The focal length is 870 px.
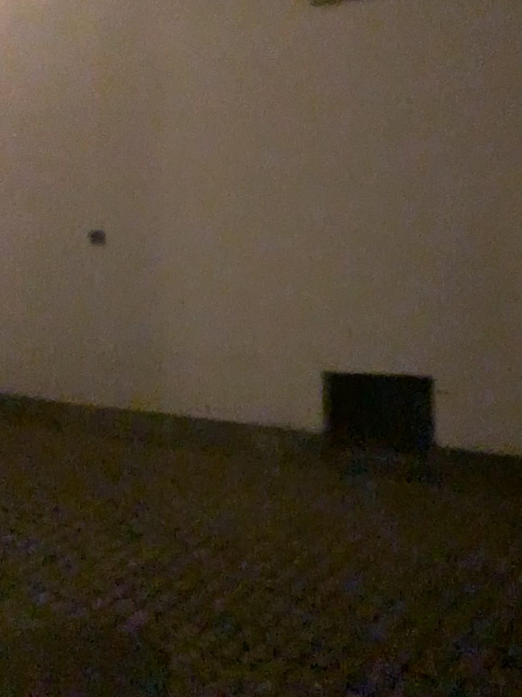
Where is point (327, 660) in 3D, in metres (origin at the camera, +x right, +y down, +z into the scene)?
(0.22, 1.02, 2.96)

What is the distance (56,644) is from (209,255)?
2330 mm

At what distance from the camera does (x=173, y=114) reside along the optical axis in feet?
15.9

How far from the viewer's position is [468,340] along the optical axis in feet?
13.2

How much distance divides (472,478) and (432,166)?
149cm

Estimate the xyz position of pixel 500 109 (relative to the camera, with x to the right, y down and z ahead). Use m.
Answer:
(1.08, -1.07, 3.82)

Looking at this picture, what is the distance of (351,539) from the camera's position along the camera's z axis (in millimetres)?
3840

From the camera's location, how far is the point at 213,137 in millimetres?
4731

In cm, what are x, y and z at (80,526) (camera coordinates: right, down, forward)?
(-83, 82, 415)

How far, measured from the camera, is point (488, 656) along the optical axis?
2.88 metres

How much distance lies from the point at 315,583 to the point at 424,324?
4.43ft

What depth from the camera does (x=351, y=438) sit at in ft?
14.7

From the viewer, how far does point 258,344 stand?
15.4 feet

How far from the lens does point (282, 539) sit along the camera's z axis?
3.89 m

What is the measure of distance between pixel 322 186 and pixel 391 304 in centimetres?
70

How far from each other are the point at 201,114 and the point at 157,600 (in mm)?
2607

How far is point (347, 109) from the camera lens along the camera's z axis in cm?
426
